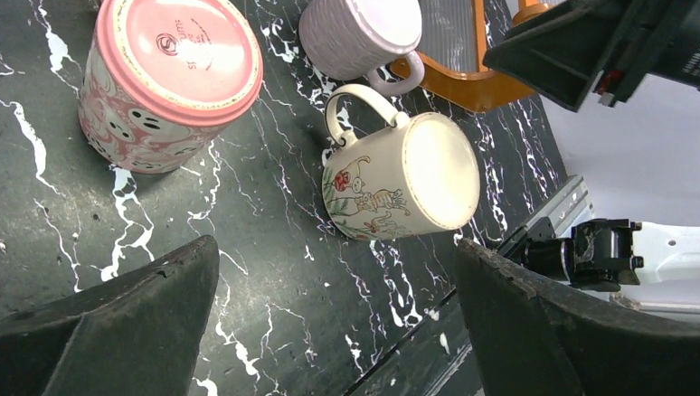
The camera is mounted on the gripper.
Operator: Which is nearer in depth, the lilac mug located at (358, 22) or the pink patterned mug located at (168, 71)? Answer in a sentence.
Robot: Of the lilac mug located at (358, 22) and the pink patterned mug located at (168, 71), the shallower in depth is the pink patterned mug.
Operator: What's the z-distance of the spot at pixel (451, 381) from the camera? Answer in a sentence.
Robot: The range from the camera to the spot at pixel (451, 381) is 45.1 cm.
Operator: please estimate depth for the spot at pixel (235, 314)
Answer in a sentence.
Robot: The z-distance from the camera to the spot at pixel (235, 314) is 30.9 cm.
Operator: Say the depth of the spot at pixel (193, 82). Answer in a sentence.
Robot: The camera depth at the spot at pixel (193, 82) is 20.0 cm.
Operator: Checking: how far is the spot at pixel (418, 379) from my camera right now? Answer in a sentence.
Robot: The distance from the camera to the spot at pixel (418, 379) is 42.3 cm.
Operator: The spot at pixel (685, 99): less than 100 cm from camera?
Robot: yes
